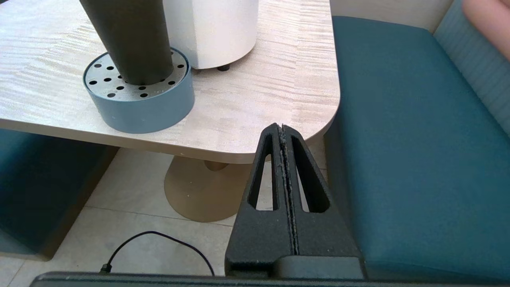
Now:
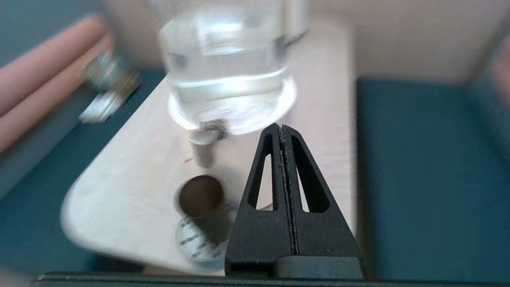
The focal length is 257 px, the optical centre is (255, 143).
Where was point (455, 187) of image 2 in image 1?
[423, 113]
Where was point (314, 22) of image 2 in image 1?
out of view
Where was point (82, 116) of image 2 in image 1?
out of view
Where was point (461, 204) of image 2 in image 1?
[430, 127]
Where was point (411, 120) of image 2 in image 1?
[378, 55]
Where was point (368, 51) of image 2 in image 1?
out of view
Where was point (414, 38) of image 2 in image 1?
out of view
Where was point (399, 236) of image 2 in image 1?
[370, 157]
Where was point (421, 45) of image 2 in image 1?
out of view
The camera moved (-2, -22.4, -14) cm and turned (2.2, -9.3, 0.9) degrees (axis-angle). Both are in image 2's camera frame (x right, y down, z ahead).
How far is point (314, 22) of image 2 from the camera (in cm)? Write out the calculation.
Same point in image 1: out of view, so can't triangulate
Depth by eye ~ 112.4 cm
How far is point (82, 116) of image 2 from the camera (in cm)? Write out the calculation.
Same point in image 1: out of view, so can't triangulate
Depth by eye ~ 124.3 cm
